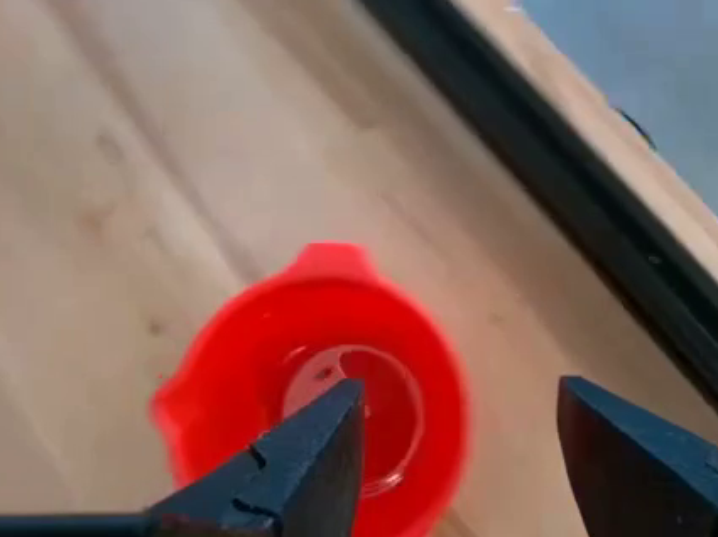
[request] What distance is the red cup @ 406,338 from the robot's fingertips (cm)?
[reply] It measures 4.2 centimetres.
